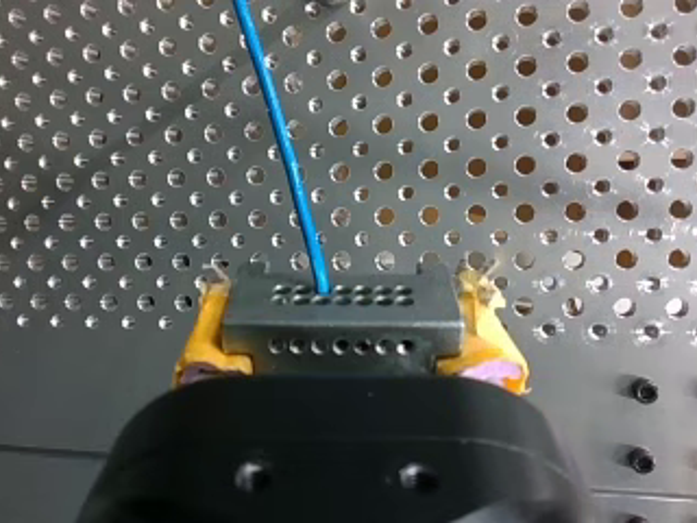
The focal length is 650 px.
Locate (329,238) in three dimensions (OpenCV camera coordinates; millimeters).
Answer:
(-8, -10, 298)

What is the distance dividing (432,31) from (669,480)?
216 mm

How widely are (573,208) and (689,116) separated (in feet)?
0.18

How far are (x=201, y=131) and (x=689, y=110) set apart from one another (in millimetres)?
209

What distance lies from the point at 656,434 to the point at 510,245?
10.0 cm

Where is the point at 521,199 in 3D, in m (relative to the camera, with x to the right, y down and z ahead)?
(0.074, -0.026, 0.279)

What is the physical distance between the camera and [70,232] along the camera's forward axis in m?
0.33

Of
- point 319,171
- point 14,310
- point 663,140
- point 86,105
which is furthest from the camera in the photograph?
point 14,310

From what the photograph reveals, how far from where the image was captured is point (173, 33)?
0.30 metres

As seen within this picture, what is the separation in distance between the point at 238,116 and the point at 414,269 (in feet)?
0.35

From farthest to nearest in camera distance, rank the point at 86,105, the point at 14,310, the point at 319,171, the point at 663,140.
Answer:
1. the point at 14,310
2. the point at 86,105
3. the point at 319,171
4. the point at 663,140

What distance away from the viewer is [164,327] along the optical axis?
321mm

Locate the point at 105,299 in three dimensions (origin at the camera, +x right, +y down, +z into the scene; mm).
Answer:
(-122, 19, 327)

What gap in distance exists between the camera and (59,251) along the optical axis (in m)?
0.33

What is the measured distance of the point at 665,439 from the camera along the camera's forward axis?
276 millimetres

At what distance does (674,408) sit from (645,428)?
0.01 meters

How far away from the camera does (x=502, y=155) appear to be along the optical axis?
27.8 cm

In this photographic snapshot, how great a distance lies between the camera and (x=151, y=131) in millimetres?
311

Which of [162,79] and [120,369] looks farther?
[120,369]

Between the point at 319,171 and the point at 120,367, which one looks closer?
the point at 319,171

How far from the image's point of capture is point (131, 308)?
0.32 meters

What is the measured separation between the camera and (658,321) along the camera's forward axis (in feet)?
0.89

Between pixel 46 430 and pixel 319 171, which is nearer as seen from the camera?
pixel 319 171
